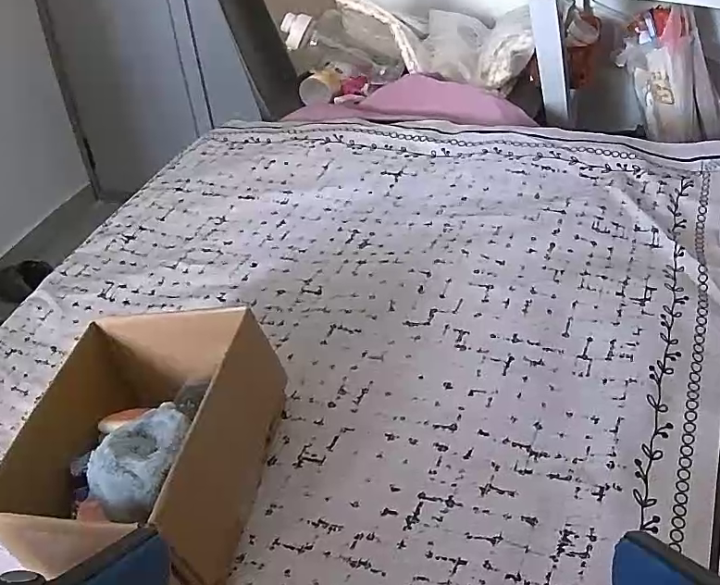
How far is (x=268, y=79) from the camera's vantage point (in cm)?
115.1

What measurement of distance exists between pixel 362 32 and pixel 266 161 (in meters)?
0.376

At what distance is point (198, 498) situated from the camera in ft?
1.300

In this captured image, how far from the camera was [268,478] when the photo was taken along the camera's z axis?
0.491m

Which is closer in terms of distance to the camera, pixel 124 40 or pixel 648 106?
pixel 648 106

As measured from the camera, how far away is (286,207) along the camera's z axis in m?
0.825

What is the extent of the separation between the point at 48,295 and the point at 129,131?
1232 millimetres

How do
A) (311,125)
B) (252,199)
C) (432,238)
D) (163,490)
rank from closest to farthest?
(163,490) → (432,238) → (252,199) → (311,125)

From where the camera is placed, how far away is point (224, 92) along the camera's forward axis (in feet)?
5.465

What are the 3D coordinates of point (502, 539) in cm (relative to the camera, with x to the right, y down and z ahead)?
(9.1, 15.6, 41.5)

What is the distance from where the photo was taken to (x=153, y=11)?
1.601 meters

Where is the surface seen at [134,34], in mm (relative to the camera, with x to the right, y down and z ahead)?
(-587, -683, 1659)

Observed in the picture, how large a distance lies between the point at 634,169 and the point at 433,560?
0.563 meters

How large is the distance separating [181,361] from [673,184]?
22.64 inches

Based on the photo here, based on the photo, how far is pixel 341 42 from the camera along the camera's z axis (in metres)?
1.187

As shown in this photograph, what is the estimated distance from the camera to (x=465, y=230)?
28.14 inches

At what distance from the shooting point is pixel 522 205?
751 mm

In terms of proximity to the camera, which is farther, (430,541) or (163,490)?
(430,541)

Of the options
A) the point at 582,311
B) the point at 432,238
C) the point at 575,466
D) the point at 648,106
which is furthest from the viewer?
the point at 648,106

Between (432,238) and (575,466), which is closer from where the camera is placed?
(575,466)

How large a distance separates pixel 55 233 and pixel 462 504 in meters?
1.739

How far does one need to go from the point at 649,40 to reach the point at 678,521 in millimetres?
946

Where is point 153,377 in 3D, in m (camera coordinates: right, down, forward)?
(-0.175, 0.069, 0.565)
